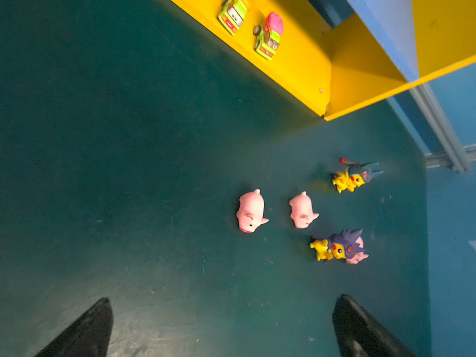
Which way and how far, on each of its three axes, should the hand travel to reach the orange-topped green car near x=235, y=5? The move is 1.4 cm right, 13.5 cm up and 26.1 cm forward.
Along the approach direction, how far must the gripper still advance to reach the pig near x=251, y=209? It's 15.4 cm.
Is the pig near x=251, y=209 left or right of the gripper, and by how much? Around 3.2 cm right.
How far should I advance the hand so its fingertips are level with the small yellow toy near x=320, y=245? 19.2 cm or so.
how far is the small yellow toy near x=320, y=245 off the gripper centerline, left or right? 14.4 cm right, roughly.
